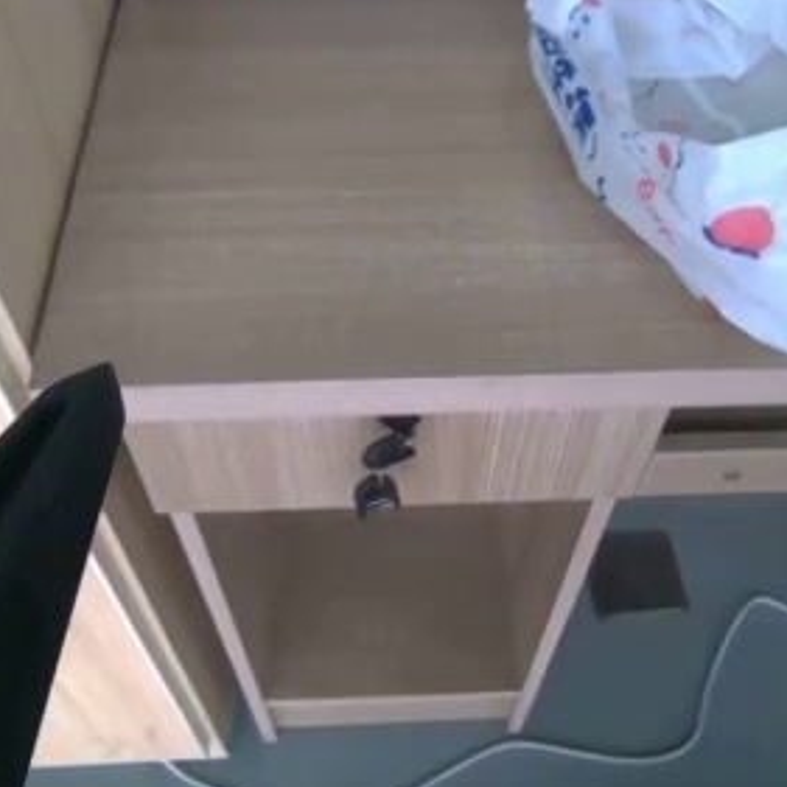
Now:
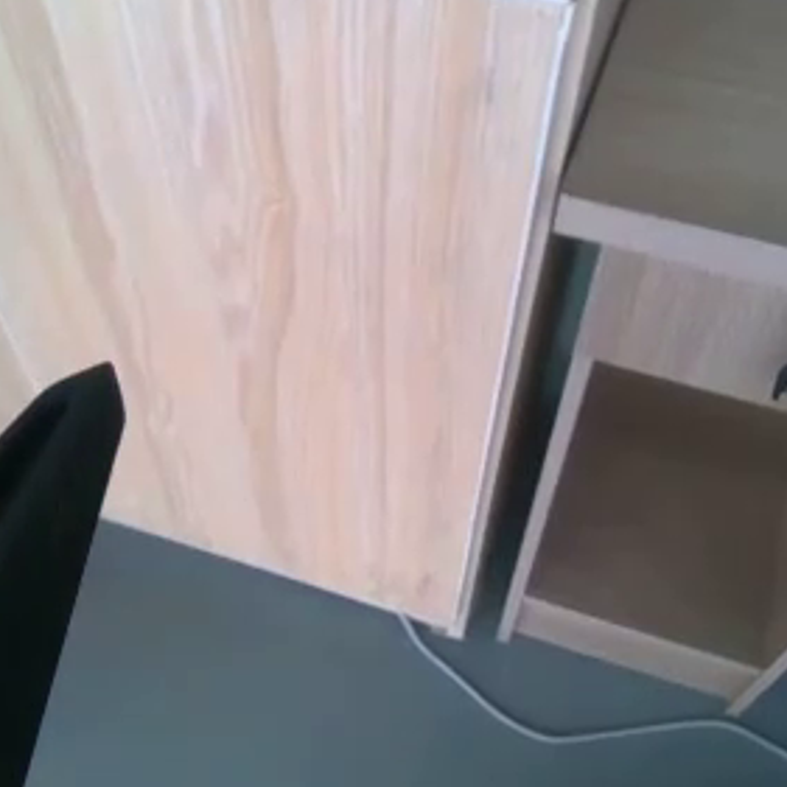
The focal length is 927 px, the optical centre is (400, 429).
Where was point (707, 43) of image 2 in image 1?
[186, 140]
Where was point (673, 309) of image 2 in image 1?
[225, 452]
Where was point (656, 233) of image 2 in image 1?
[151, 400]
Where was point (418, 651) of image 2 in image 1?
[189, 786]
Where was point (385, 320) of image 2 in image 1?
out of view
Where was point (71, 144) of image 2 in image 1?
out of view
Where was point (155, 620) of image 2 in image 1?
out of view
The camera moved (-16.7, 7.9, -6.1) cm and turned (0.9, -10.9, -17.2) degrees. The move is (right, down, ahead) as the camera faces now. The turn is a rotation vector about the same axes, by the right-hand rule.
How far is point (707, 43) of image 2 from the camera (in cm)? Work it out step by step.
Same point in image 1: (186, 140)
Lens distortion: small
Corrected for the turn = (186, 140) rotated by (-0.9, 10.9, 17.2) degrees = (454, 137)
Parallax in x = 454 - 707 = -253 px
Pixels from centre = 454 - 400 = 54 px
Depth = (focal length * move right - pixels from centre * move ahead) / parallax = (927 * (-16.7) - 54 * (-6.1)) / (-253) = (-15480.9 - (-329.4)) / (-253) = -15151.5 / (-253) = 59.9 cm
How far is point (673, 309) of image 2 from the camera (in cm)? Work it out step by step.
Same point in image 1: (225, 452)
Lens distortion: small
Corrected for the turn = (225, 452) rotated by (-0.9, 10.9, 17.2) degrees = (400, 440)
Parallax in x = 400 - 673 = -273 px
Pixels from centre = 400 - 400 = 0 px
Depth = (focal length * move right - pixels from centre * move ahead) / parallax = (927 * (-16.7) - 0 * (-6.1)) / (-273) = (-15480.9 - 0) / (-273) = -15480.9 / (-273) = 56.7 cm
